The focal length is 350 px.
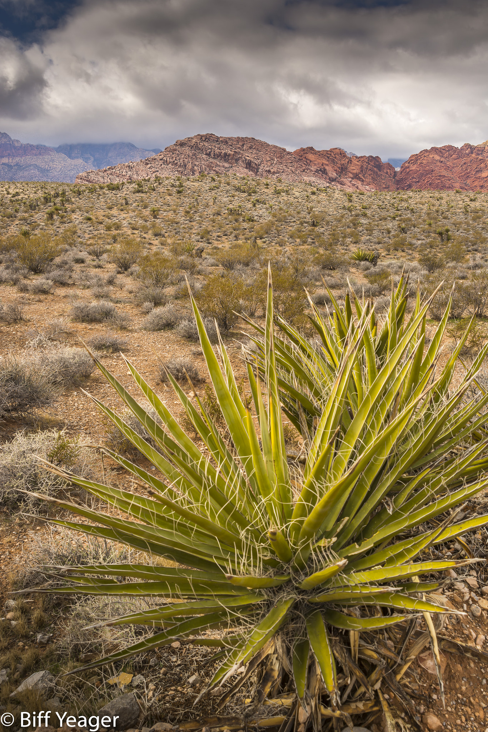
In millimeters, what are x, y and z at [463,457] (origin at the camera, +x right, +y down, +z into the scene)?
(1103, 461, 1741)

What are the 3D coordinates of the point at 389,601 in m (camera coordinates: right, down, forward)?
(0.53, 0.85, 1.25)

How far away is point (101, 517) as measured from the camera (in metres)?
1.42

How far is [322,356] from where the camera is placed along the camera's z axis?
3.25 m

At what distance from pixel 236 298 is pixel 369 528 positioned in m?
7.87

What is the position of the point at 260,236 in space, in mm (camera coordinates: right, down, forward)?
(1178, -8993, 24016)

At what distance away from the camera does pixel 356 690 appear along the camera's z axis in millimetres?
1568

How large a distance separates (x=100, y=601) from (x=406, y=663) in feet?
6.05

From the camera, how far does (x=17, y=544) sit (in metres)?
2.89

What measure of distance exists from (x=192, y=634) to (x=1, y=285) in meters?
13.3

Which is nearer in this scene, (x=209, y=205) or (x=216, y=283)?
(x=216, y=283)

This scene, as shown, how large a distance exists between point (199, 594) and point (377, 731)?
3.34ft

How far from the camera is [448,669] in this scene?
1.75 m

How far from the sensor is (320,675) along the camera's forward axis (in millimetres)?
1393

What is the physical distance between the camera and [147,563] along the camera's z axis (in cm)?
232

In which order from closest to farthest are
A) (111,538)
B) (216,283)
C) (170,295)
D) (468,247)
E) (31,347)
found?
(111,538), (31,347), (216,283), (170,295), (468,247)

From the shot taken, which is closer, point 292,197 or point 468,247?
point 468,247

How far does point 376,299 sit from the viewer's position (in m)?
9.31

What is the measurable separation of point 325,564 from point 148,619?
73 cm

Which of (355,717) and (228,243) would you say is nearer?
(355,717)

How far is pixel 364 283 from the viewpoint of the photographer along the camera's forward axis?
1355 cm

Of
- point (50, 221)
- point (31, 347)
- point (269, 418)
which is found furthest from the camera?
point (50, 221)

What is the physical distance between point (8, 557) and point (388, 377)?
3.16 m
